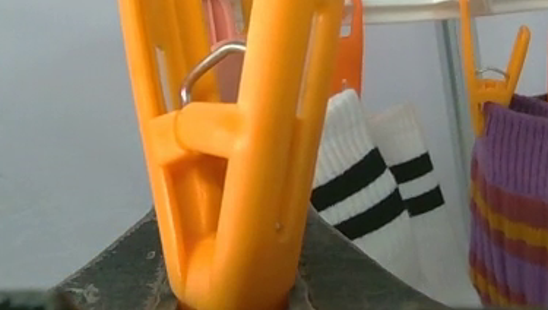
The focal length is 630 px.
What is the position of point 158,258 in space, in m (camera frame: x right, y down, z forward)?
(-0.016, 0.014, 0.090)

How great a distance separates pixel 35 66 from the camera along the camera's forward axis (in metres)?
0.515

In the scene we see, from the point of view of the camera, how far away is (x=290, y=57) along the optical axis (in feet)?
0.243

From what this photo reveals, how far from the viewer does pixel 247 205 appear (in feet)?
0.250

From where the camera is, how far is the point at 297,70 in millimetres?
75

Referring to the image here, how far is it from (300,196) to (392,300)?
0.016 metres

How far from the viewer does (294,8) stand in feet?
0.240

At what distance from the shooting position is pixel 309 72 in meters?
0.077

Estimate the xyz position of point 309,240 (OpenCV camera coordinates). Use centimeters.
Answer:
(0.5, 1.3, 9.8)

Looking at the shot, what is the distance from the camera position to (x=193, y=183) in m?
0.085

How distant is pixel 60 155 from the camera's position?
21.30 inches

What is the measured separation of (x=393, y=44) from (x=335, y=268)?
0.635m

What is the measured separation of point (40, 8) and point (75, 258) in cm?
22.3

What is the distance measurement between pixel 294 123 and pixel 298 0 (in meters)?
0.015

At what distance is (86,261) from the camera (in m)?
0.571

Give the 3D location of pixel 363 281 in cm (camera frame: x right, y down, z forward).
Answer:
(1.1, 1.6, 8.3)

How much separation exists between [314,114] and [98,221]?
52.3 centimetres
